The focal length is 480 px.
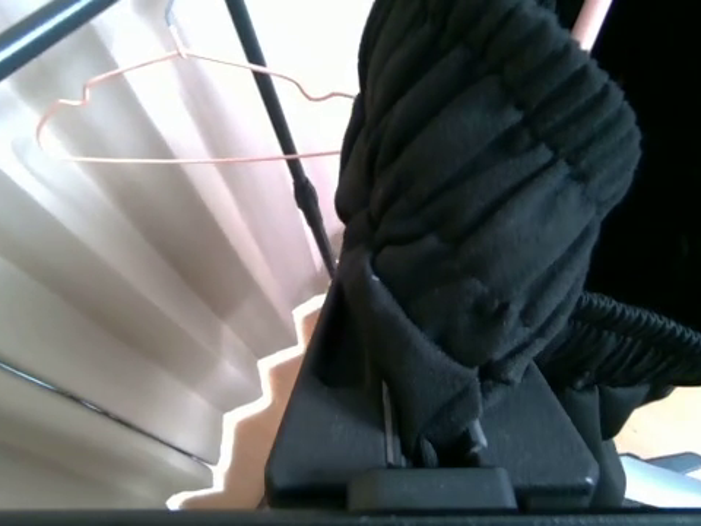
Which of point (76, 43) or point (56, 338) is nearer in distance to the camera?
point (76, 43)

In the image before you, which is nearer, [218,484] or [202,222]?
[202,222]

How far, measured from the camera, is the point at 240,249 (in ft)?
3.46

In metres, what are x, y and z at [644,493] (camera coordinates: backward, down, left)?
(-0.861, 0.431, -0.552)

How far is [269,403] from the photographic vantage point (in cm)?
142.1

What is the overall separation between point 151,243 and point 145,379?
0.31 m

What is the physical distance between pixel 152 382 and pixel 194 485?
1.460 ft

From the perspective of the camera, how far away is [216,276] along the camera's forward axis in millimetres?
1039

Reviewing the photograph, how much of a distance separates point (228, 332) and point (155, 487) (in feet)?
1.37

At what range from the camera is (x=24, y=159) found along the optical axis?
0.64 metres

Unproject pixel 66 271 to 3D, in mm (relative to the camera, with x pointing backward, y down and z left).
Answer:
(-764, 13, 451)

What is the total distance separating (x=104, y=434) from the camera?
37.78 inches

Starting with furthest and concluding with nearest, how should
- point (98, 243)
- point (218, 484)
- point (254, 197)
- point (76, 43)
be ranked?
point (218, 484), point (254, 197), point (98, 243), point (76, 43)

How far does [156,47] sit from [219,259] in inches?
17.56

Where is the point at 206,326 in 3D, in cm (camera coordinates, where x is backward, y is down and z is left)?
(-108.2, 14.3, 32.4)

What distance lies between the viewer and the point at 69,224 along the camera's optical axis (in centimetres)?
73.4

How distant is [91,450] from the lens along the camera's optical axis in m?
0.95

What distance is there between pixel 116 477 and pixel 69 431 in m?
0.21

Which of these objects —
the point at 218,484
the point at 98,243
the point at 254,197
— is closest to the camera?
the point at 98,243

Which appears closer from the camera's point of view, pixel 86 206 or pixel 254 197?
pixel 86 206

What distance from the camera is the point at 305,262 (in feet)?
4.17

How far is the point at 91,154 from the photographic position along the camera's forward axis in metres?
0.71

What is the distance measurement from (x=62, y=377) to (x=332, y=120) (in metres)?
0.74
